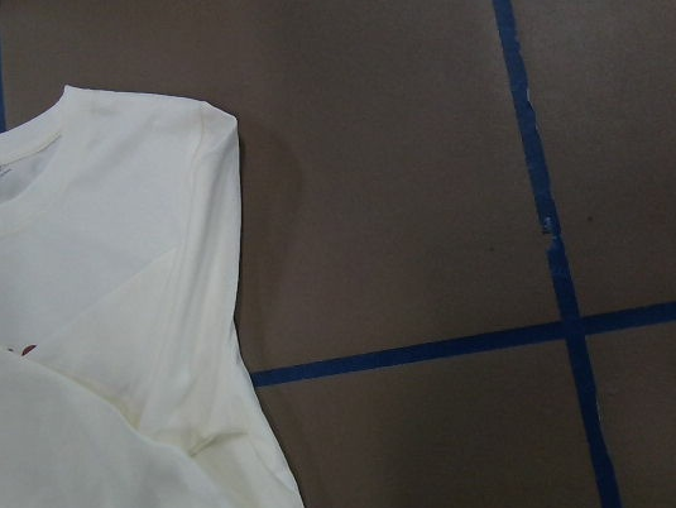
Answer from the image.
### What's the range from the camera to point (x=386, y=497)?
Around 34.4 cm

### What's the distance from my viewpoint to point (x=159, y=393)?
Around 40.0 cm

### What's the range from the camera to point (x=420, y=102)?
Around 36.8 cm

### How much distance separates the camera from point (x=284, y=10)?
Around 40.8 cm

